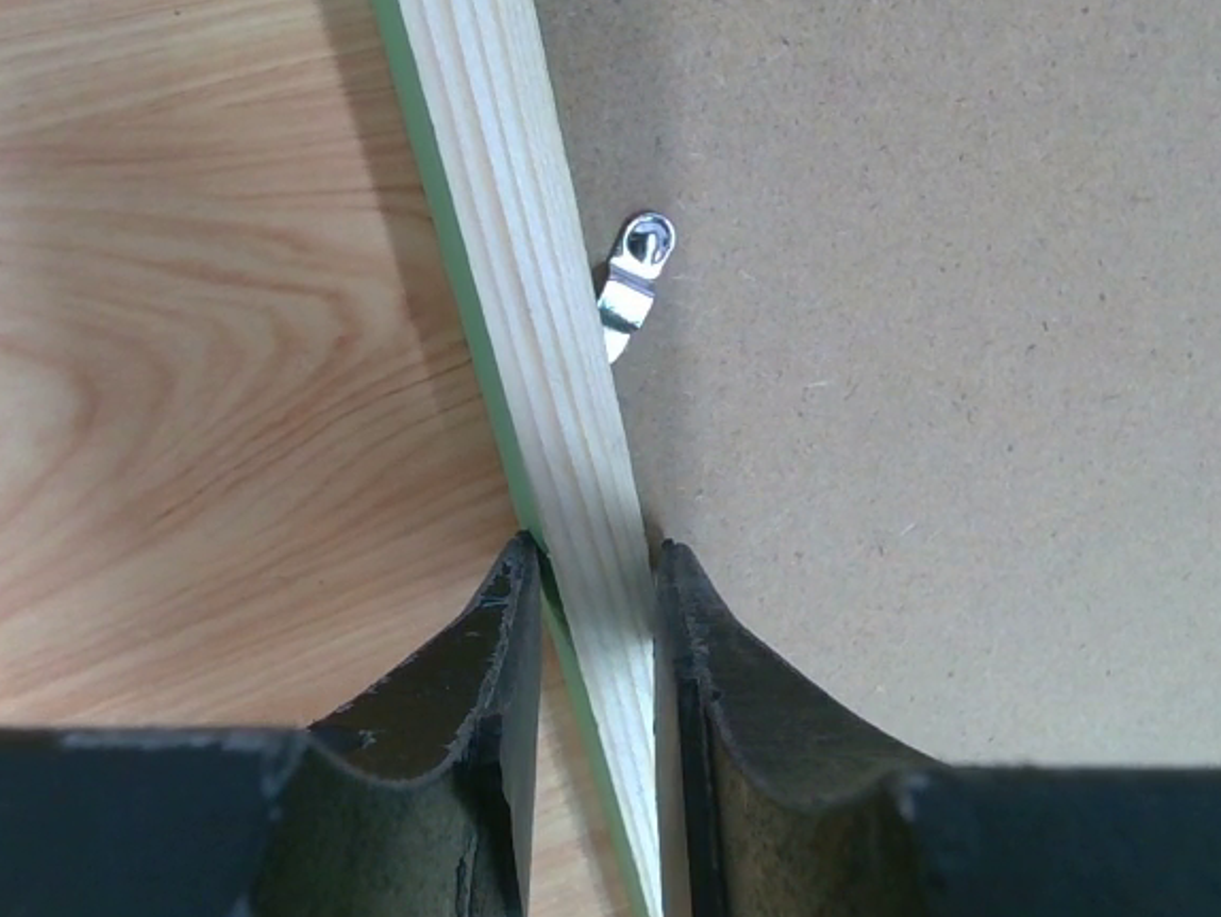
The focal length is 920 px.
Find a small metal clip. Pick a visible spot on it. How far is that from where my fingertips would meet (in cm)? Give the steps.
Where the fingertips would meet: pixel (601, 563), depth: about 14.9 cm
Small metal clip: pixel (647, 239), depth: about 13.4 cm
Forward = object depth - fingertip depth = 13.4 - 14.9 = -1.5 cm
Right of the fingertips: about 0.7 cm
Down from the fingertips: about -4.9 cm
Total distance = sqrt(forward^2 + right^2 + down^2) = sqrt((-1.5)^2 + 0.7^2 + (-4.9)^2) = 5.2 cm
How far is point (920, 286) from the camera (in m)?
0.154
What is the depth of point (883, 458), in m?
0.166
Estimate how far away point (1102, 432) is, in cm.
18.3
